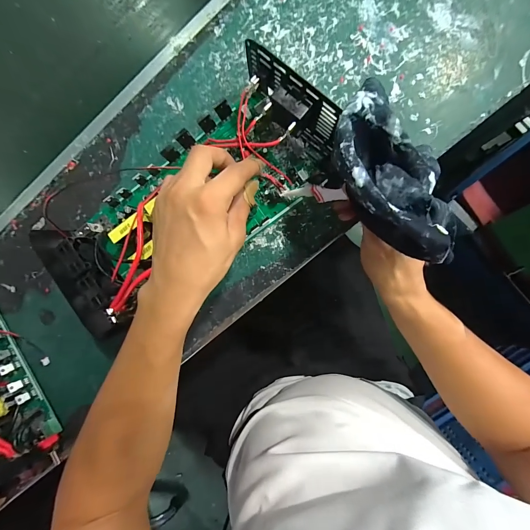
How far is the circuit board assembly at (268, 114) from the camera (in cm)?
28.8
